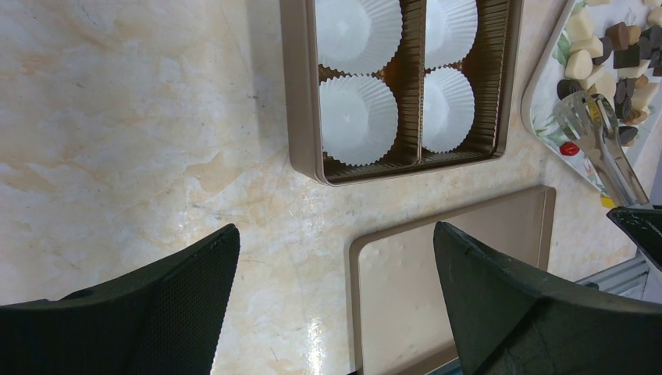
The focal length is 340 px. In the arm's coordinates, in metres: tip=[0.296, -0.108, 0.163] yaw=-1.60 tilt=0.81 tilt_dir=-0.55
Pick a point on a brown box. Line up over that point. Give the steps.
Brown box: at (485, 66)
Spot straight below the gripper: (253, 180)
Offset right in the image ≈ 0.218 m
Offset up in the image ≈ 0.100 m
Image right, in the arm's axes = (cos(yaw), sin(yaw)) = (cos(-1.60), sin(-1.60)) = (-0.029, -1.000)
Image up, in the arm's axes = (-sin(yaw), cos(yaw)) = (1.000, -0.029)
Move = offset right × image right + offset up × image up = 0.218 × (-0.029, -1.000) + 0.100 × (1.000, -0.029) = (0.094, -0.221) m
Goal = tip + move = (0.296, -0.108) + (0.094, -0.221) = (0.390, -0.329) m
Length of the move = √(0.094² + (-0.221)²) = 0.240 m
Lined up already (within 0.02 m)? 0.240 ≥ 0.02, so no
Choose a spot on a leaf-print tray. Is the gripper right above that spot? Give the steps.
Leaf-print tray: at (543, 99)
Spot straight below the gripper: (253, 180)
Offset right in the image ≈ 0.364 m
Offset up in the image ≈ 0.077 m
Image right, in the arm's axes = (cos(yaw), sin(yaw)) = (cos(-1.60), sin(-1.60)) = (-0.029, -1.000)
Image up, in the arm's axes = (-sin(yaw), cos(yaw)) = (1.000, -0.029)
Move = offset right × image right + offset up × image up = 0.364 × (-0.029, -1.000) + 0.077 × (1.000, -0.029) = (0.066, -0.366) m
Goal = tip + move = (0.296, -0.108) + (0.066, -0.366) = (0.362, -0.474) m
Length of the move = √(0.066² + (-0.366)²) = 0.372 m
Lined up (within 0.02 m)? 0.372 ≥ 0.02, so no
